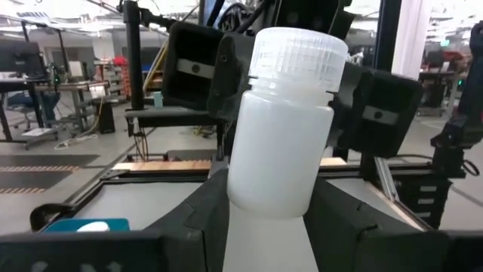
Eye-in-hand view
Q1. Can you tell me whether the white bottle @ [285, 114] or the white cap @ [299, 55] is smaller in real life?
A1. white cap

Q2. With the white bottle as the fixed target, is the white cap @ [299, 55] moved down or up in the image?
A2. down

